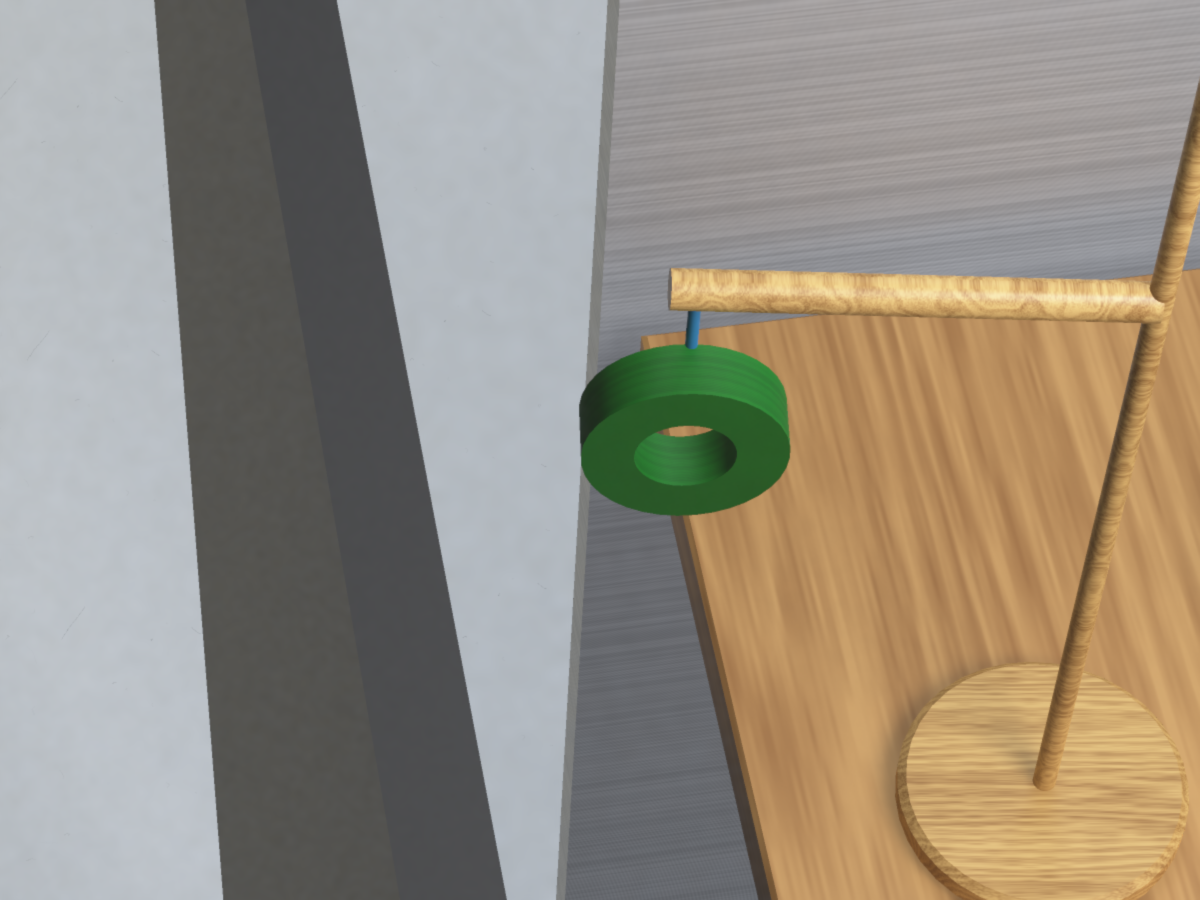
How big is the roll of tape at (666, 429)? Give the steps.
Real size ≈ 6.4 cm
Opposite edges: (580, 433), (788, 425)
Size in pixels = √((788 − 580)² + (433 − 425)²) = 208 px
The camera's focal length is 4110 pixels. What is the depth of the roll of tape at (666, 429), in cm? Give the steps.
Distance = focal length × real size ÷ size in pixels = 4110 × 6.4 ÷ 208 = 126.5 cm
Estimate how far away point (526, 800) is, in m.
2.408
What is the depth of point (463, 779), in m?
0.794
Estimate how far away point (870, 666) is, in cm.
151.9
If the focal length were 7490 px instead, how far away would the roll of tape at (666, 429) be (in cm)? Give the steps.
Distance = focal length × real size ÷ size in pixels = 7490 × 6.4 ÷ 208 = 230.5 cm
